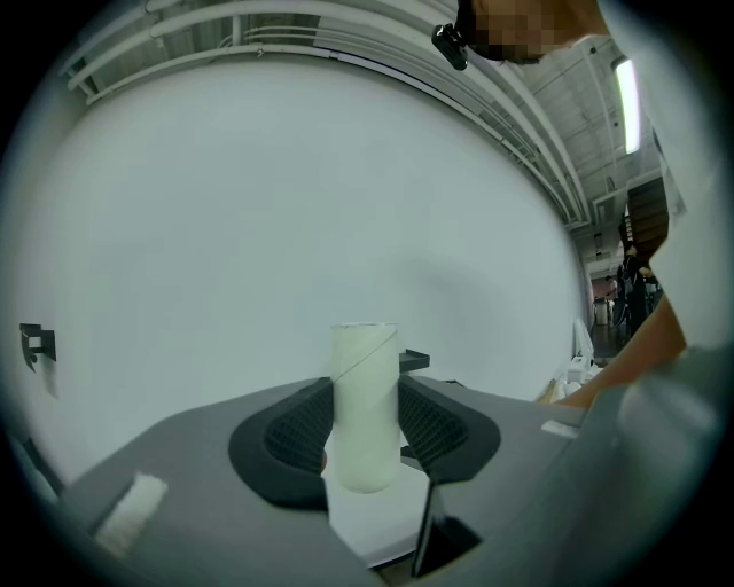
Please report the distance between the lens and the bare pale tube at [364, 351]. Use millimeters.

Close to 102 mm.

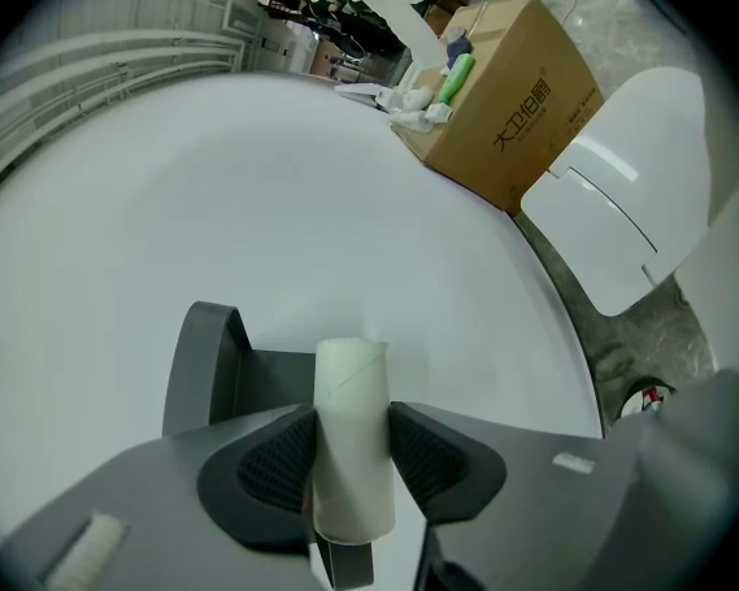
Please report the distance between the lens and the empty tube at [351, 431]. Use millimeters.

Close to 80 mm.

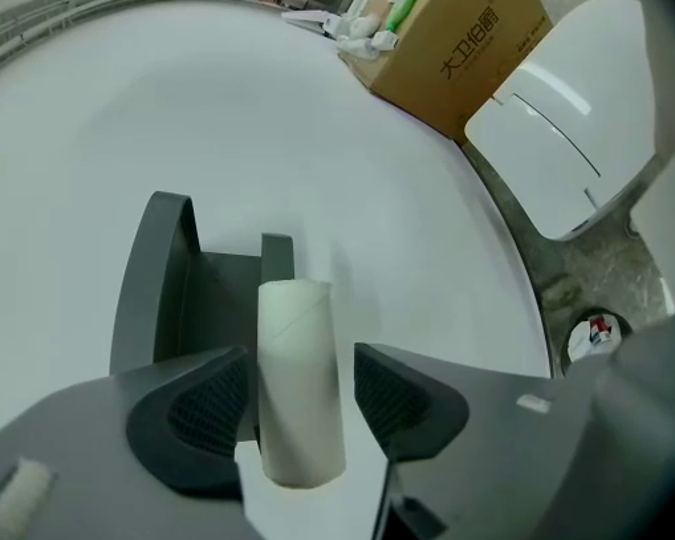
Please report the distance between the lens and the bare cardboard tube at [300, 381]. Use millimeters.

Close to 79 mm.

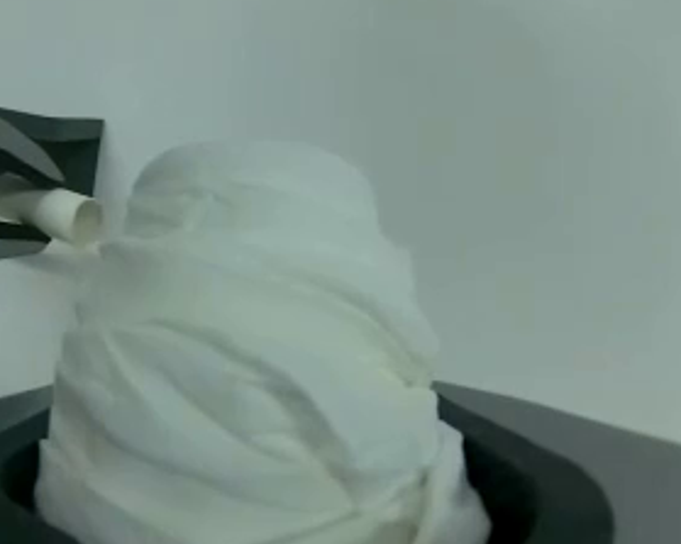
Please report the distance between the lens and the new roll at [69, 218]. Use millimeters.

Close to 229 mm.

